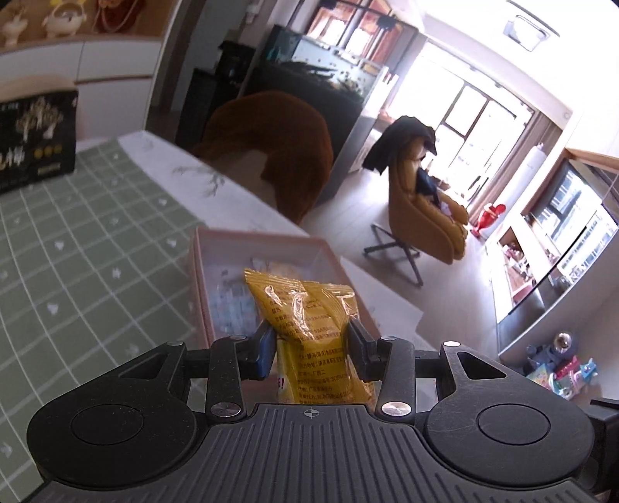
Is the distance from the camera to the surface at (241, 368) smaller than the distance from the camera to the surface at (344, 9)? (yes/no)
yes
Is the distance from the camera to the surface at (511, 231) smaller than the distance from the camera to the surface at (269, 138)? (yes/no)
no
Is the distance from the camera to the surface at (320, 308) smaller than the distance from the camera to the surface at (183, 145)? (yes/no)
yes
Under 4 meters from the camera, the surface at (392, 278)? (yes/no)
yes
